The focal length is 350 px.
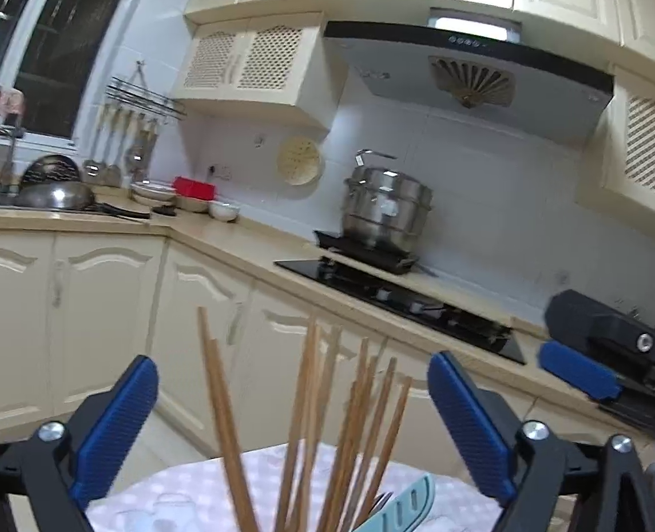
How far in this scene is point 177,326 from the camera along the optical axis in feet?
3.714

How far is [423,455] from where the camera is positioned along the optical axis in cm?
79.1

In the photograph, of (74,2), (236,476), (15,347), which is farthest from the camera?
(74,2)

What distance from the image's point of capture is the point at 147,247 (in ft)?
3.528

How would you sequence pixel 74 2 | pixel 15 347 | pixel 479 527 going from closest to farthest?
pixel 479 527 < pixel 15 347 < pixel 74 2

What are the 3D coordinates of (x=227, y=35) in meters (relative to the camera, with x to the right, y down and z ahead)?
(-0.439, -1.081, 1.343)

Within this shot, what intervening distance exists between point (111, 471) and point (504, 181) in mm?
1408

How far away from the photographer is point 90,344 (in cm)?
96.0

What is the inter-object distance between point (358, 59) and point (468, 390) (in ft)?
4.097

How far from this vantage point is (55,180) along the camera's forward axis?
2.993 feet

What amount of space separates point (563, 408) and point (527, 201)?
0.800 meters

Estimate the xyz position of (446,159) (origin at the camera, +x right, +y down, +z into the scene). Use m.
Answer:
(0.477, -0.414, 1.297)

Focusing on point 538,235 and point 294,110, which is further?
point 294,110

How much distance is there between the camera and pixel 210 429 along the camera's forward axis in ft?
3.614

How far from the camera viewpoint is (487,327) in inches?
37.91

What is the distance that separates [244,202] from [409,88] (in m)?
0.955

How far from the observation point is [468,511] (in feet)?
1.129

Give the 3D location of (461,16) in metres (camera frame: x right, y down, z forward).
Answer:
(0.462, -0.802, 0.880)

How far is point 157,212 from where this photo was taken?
129.0cm

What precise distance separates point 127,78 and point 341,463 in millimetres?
1696

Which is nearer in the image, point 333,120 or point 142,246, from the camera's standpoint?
point 142,246

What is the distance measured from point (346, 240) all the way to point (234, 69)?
93.8cm

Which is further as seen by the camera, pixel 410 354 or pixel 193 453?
pixel 193 453
